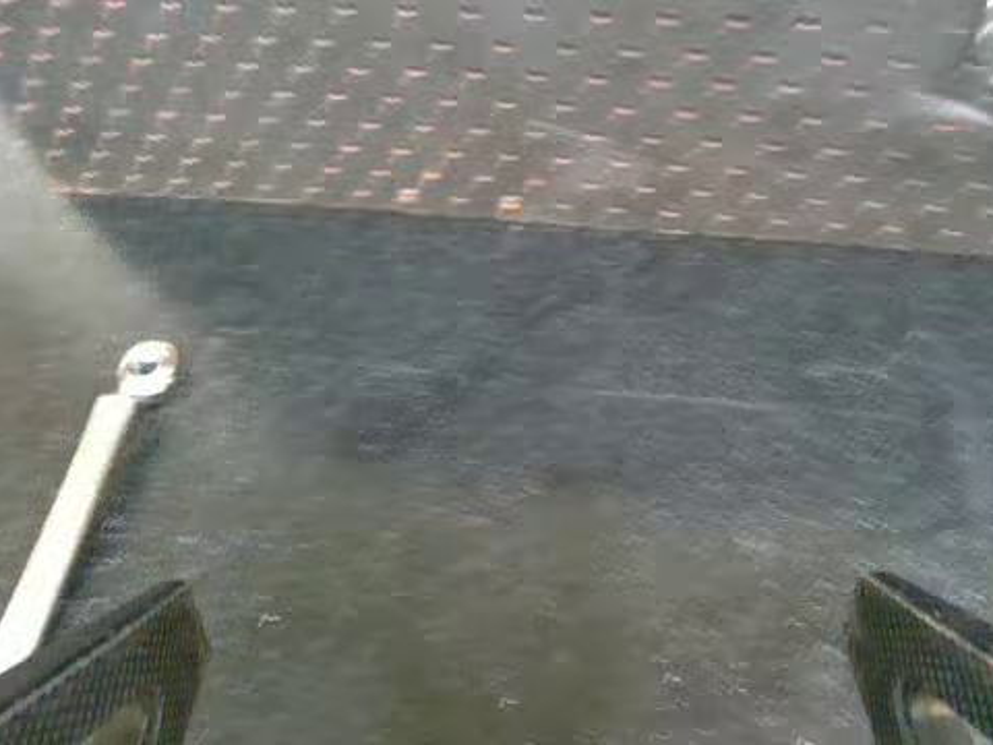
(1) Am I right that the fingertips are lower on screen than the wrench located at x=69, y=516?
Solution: yes
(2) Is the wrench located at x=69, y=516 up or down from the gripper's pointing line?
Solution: down
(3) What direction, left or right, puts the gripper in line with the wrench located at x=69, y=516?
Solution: left
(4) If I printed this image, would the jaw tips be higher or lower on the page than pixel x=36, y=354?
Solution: lower
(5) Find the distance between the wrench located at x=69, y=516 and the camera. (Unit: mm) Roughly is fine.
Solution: around 260 millimeters
